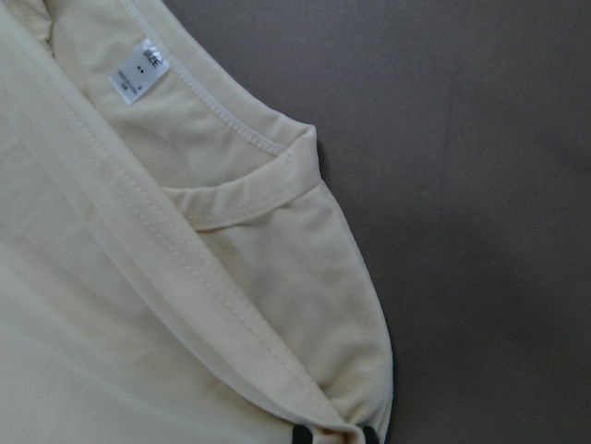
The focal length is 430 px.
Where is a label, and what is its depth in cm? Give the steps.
Location: (144, 67)
Opposite edges: (118, 92), (158, 52)
Size in pixels = sqrt((158 - 118)**2 + (92 - 52)**2) = 57 px
Actual size ~ 2.6 cm
Depth = focal length * actual size / size in pixels = 430 * 2.6 / 57 = 19.6 cm
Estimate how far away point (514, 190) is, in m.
0.15
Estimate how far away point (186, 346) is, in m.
0.17
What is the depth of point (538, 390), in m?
0.14
